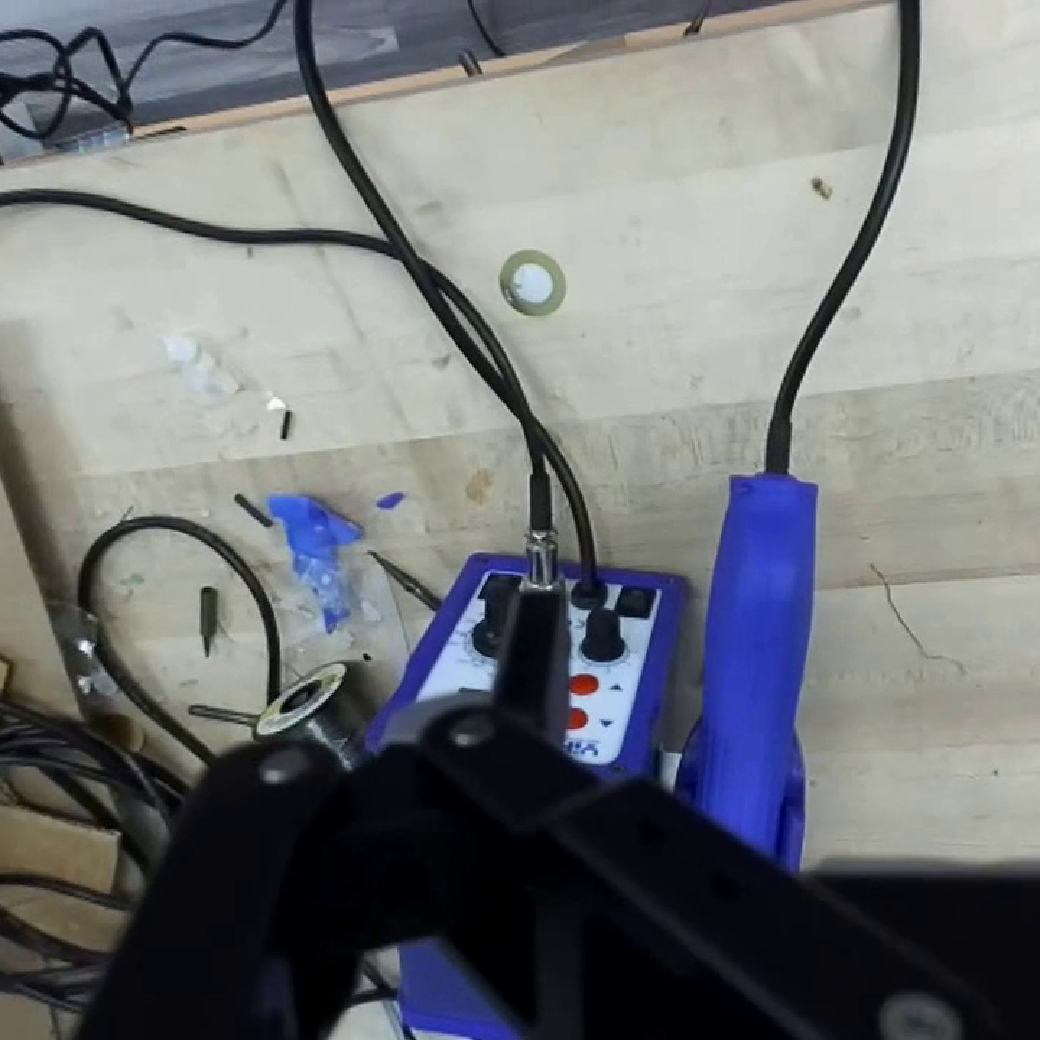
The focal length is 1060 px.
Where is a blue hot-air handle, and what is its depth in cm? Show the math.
Location: (757, 633)
Edges: (706, 660), (804, 667)
Span in the image = √((804 - 706)² + (667 - 660)²) = 98 px
True span ≈ 3.5 cm
Distance = focal length × true span / span in the image = 1060 × 3.5 / 98 = 37.9 cm
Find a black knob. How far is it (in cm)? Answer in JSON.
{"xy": [603, 644], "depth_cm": 41.5}
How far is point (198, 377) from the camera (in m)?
0.462
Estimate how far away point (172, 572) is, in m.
0.519
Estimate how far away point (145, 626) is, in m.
0.538
